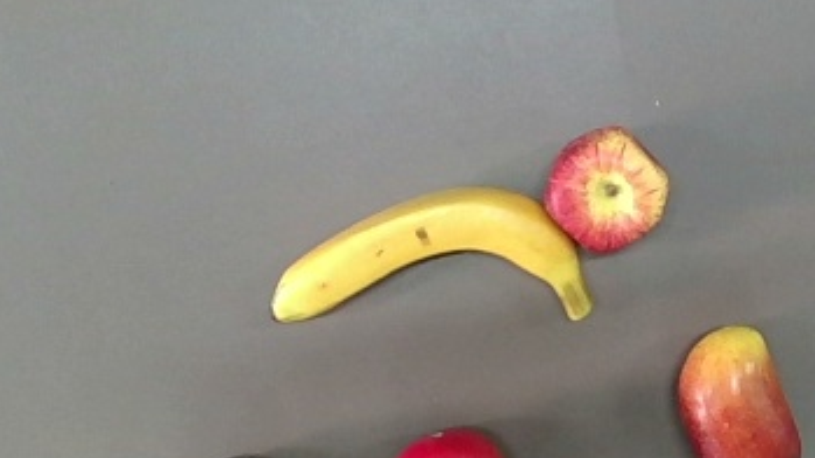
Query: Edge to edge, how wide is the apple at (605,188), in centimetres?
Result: 6.6 cm.
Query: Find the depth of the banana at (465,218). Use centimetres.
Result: 51.9 cm.
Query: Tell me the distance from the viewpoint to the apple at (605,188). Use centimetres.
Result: 49.5 cm.
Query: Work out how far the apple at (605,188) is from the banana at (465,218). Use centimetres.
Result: 8.3 cm.
